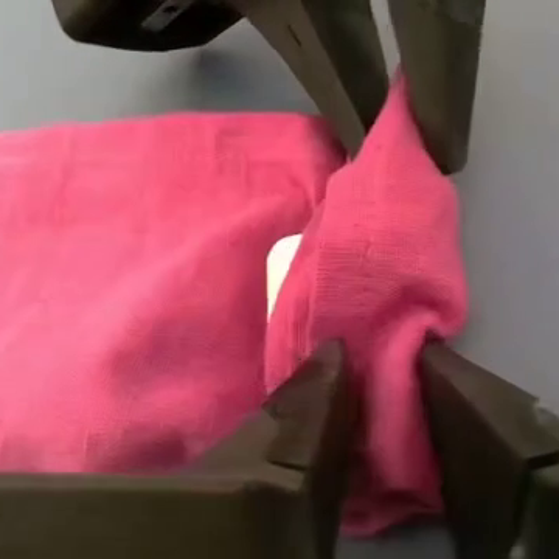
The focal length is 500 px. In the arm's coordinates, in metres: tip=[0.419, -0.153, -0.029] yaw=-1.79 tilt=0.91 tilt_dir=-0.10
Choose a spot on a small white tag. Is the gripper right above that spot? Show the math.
Small white tag: at (281, 266)
Where the gripper would land: (376, 372)
Offset right in the picture ≈ -0.020 m
Offset up in the picture ≈ 0.023 m
Picture right, in the arm's axes = (cos(yaw), sin(yaw)) = (cos(-1.79), sin(-1.79)) = (-0.217, -0.976)
Picture up, in the arm's axes = (-sin(yaw), cos(yaw)) = (0.976, -0.217)
Move = offset right × picture right + offset up × picture up = -0.020 × (-0.217, -0.976) + 0.023 × (0.976, -0.217) = (0.027, 0.015) m
Goal = tip + move = (0.419, -0.153) + (0.027, 0.015) = (0.446, -0.138) m
Distance to move = √(0.027² + 0.015²) = 0.031 m
Lined up (within 0.02 m)? 0.031 ≥ 0.02, so no
